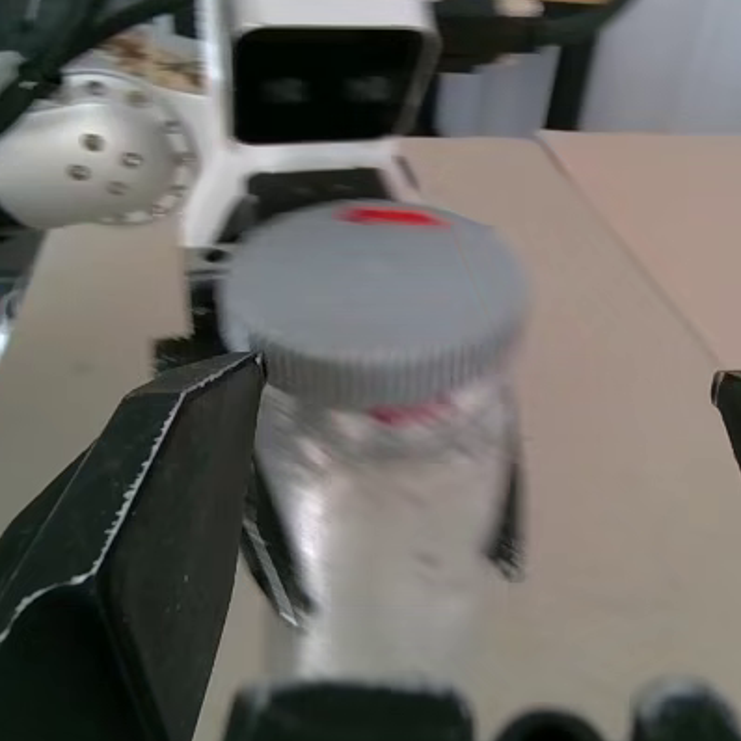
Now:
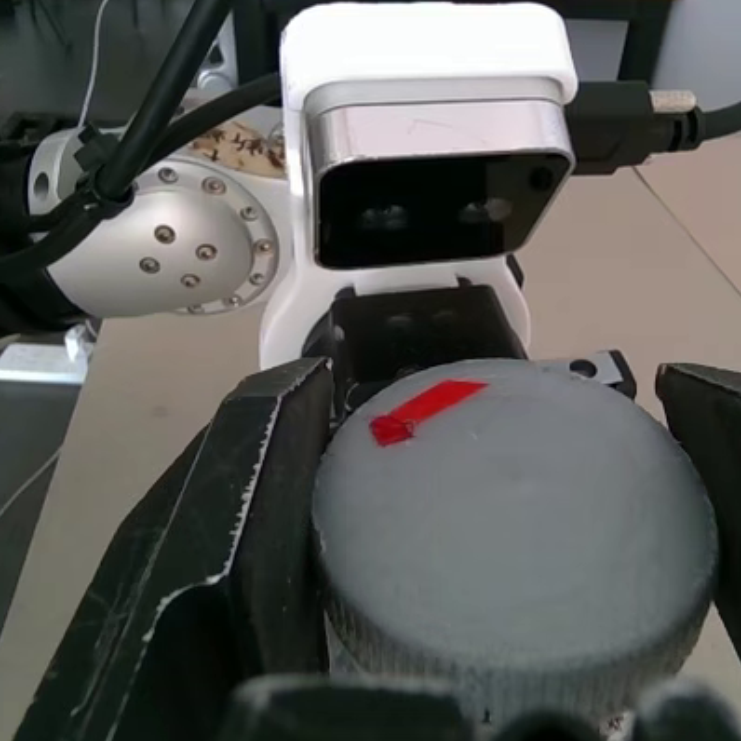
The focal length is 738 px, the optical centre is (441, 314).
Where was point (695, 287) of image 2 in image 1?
[607, 261]
